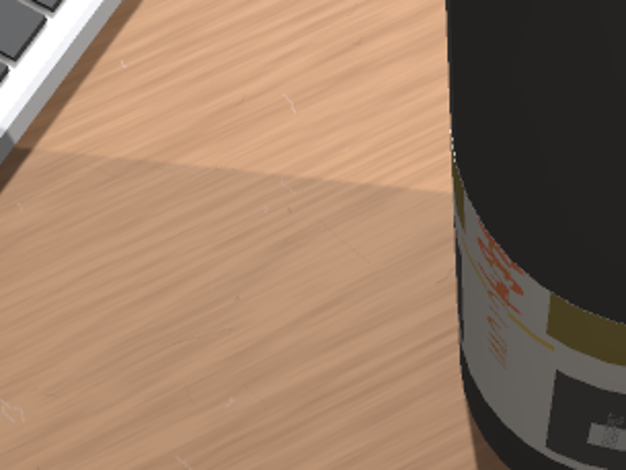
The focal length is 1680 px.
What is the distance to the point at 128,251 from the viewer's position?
1.606 ft

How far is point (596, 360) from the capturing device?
0.331m

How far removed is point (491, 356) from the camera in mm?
382

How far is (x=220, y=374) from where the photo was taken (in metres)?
0.473

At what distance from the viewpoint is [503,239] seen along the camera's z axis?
0.308 meters

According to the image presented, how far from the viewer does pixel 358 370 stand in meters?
0.470
